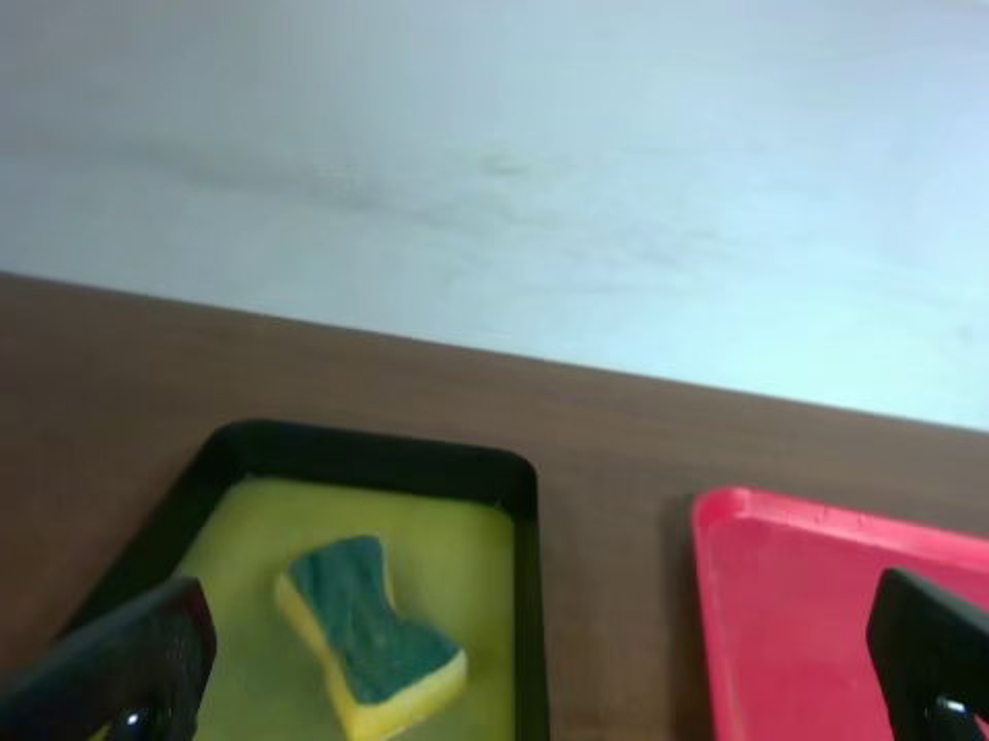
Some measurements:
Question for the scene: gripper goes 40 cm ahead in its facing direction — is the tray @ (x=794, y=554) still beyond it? nope
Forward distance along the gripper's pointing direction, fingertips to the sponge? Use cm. 12.1
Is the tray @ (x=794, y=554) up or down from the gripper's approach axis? down
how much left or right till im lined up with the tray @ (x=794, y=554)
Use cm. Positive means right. 16.1
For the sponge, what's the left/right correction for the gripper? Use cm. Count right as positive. -6.2
